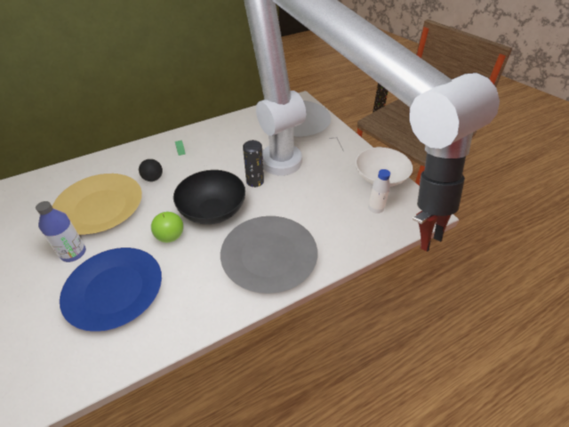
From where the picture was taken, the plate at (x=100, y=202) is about 107 cm away.
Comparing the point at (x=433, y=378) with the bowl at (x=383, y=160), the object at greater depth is the point at (x=433, y=378).
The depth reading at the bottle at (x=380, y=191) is 99 cm.
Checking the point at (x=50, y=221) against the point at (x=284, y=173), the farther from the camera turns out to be the point at (x=284, y=173).
